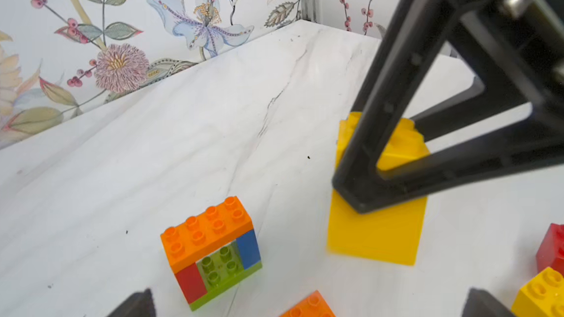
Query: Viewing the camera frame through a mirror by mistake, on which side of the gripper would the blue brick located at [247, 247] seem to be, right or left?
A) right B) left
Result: A) right
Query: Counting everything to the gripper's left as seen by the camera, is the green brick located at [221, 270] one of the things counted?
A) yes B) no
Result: A) yes
